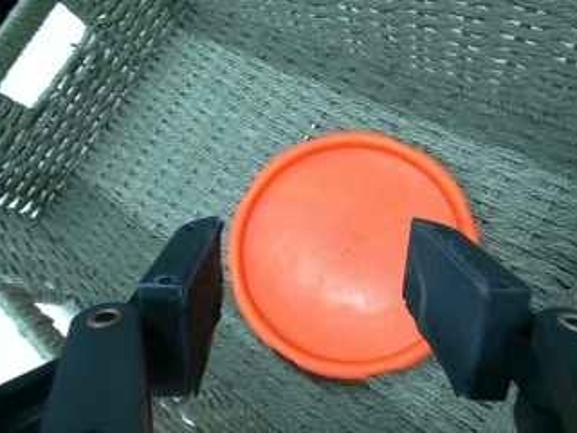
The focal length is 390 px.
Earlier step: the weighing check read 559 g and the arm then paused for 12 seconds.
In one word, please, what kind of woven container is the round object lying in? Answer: basket
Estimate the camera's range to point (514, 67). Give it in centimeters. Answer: 22.2
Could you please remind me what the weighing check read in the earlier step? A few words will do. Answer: 559 g
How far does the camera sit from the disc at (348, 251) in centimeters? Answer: 24.6
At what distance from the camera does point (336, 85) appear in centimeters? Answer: 29.8
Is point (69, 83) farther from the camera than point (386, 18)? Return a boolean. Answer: true
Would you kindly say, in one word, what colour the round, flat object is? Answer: orange
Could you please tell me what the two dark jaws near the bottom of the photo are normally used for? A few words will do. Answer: gripping and picking up objects
